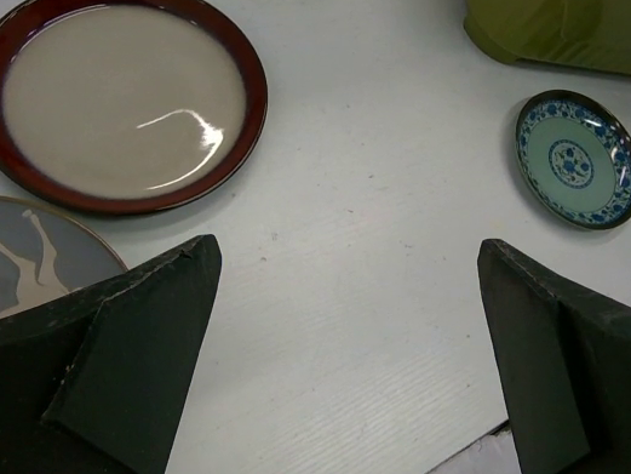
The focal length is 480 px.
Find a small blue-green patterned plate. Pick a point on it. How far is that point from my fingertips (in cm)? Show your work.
Where the fingertips would meet: pixel (346, 248), depth ≈ 14.9 cm
Small blue-green patterned plate: pixel (579, 159), depth ≈ 48.1 cm
Ahead = object depth - fingertip depth = 48.1 - 14.9 = 33.2 cm
Right of the fingertips ≈ 22.4 cm
Down from the fingertips ≈ -5.3 cm
Distance = √(ahead² + right² + down²) = √(33.2² + 22.4² + (-5.3)²) = 40.4 cm
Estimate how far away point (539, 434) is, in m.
0.10
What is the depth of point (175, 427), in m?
0.12
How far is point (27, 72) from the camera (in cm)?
35.0
